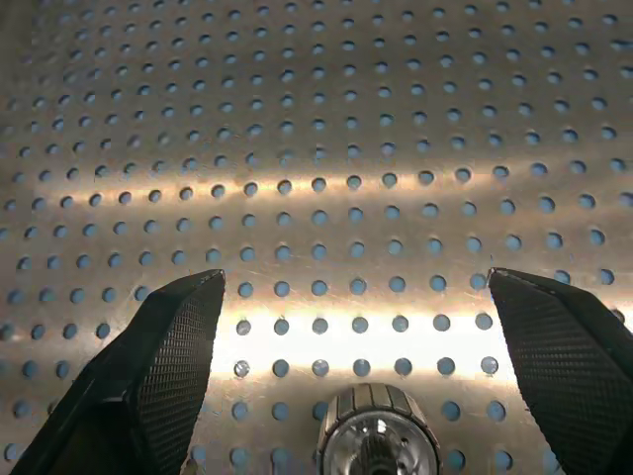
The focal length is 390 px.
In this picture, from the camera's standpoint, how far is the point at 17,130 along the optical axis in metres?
0.26

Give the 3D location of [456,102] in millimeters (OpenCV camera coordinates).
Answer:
(82, -76, 222)

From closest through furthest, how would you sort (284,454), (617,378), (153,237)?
(617,378), (284,454), (153,237)

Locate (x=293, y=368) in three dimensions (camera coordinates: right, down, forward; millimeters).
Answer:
(-8, 62, 184)

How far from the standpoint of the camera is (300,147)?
0.22 meters

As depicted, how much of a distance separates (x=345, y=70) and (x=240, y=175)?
91mm

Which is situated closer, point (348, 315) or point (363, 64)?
point (348, 315)

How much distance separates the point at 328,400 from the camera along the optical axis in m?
0.18

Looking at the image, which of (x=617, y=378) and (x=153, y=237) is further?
(x=153, y=237)

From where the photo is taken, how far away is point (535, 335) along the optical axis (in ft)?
0.27

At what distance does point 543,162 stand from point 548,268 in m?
0.06

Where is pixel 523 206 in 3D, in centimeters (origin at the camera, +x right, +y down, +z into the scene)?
(10.8, -1.5, 19.8)

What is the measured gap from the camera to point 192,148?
0.23 m

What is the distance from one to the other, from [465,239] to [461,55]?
0.12 meters

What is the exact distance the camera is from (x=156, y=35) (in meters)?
0.27

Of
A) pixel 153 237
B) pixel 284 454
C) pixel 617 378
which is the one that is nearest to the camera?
pixel 617 378

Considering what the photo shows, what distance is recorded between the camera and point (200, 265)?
206 mm

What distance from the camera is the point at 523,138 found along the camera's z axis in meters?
0.21

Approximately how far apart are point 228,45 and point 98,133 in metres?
0.10

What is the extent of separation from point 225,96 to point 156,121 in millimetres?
45

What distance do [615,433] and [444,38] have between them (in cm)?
23.4

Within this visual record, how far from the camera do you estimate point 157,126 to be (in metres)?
0.24

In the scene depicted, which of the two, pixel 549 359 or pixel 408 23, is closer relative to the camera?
pixel 549 359
